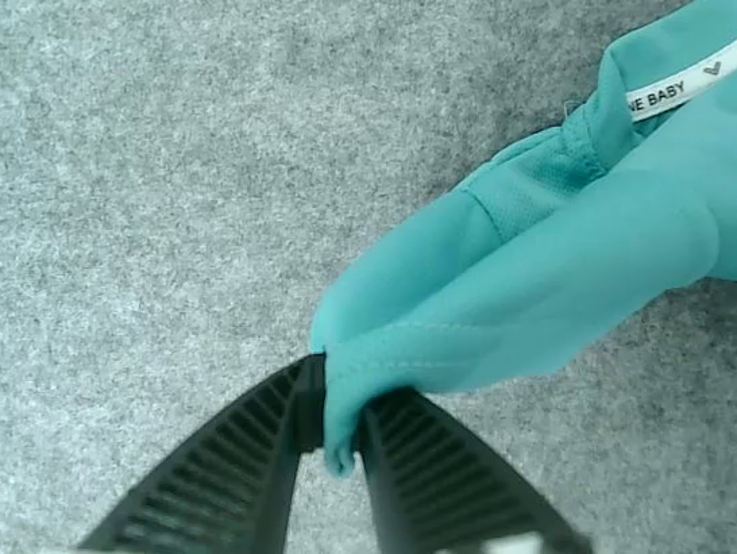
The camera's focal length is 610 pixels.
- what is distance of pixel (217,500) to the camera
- Approx. 9 cm.
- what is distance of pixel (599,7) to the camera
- Approx. 20 cm.
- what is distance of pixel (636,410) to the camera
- Approx. 21 cm.
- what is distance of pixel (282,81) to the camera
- Approx. 22 cm.
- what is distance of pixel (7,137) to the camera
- Approx. 23 cm.
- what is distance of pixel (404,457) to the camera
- Approx. 10 cm.
